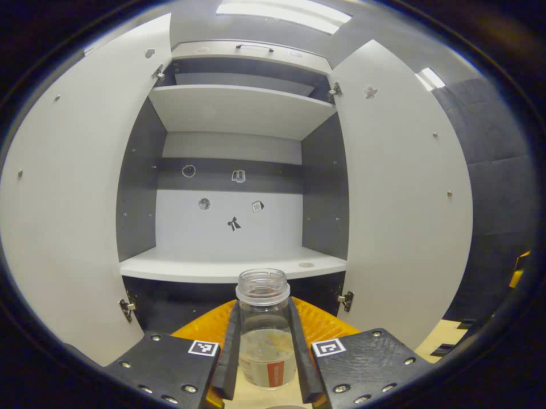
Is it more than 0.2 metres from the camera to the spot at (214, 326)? Nope.
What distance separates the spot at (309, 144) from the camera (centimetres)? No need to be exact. Roughly 60 centimetres.
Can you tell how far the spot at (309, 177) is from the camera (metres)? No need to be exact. Looks like 0.61 metres.
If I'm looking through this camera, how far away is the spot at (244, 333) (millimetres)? The camera is 94 millimetres from the spot at (244, 333).
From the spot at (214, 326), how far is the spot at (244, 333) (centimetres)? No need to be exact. approx 2 centimetres
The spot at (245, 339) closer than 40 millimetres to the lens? Nope.
